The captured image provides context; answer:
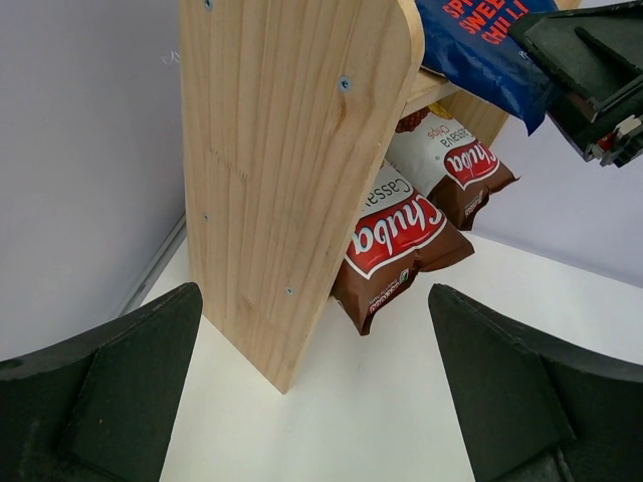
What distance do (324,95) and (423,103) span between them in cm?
6.4

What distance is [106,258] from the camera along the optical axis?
0.531 metres

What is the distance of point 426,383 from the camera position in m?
0.586

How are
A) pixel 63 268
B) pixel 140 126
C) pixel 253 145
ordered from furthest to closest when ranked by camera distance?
1. pixel 140 126
2. pixel 63 268
3. pixel 253 145

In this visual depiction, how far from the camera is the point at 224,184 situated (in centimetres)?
37.6

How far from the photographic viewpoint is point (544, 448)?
76 millimetres

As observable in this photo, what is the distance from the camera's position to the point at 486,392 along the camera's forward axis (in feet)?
0.333

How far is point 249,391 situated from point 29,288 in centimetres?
28.3

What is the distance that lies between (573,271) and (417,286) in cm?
39.0

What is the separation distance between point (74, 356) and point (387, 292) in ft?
1.025

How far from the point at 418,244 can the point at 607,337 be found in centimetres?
57.9

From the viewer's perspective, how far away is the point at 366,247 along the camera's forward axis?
1.201ft

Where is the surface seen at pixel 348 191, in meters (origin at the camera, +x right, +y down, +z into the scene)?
(0.018, -0.038, 0.276)

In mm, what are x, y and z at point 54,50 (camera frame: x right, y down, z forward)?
(-234, -170, 338)

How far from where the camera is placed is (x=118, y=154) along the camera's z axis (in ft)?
1.560

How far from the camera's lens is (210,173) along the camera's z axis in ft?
1.256

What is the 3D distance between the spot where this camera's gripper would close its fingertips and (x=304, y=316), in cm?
25.3

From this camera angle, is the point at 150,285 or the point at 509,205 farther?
the point at 509,205

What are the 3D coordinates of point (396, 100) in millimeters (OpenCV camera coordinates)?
(41, -81, 219)

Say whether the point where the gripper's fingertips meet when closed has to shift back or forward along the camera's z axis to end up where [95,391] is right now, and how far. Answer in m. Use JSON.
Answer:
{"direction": "back", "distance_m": 0.070}

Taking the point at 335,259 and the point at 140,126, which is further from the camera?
the point at 140,126

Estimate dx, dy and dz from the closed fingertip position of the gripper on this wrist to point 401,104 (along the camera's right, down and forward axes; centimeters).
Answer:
(4.7, -10.0, 7.7)

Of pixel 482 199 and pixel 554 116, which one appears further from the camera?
pixel 482 199

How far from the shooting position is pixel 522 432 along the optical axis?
8.4 centimetres

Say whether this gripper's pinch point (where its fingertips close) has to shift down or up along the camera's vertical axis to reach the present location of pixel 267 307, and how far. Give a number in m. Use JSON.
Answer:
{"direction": "down", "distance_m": 0.051}

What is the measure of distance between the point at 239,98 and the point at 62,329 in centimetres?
38.5

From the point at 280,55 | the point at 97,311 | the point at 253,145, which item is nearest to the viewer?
the point at 280,55
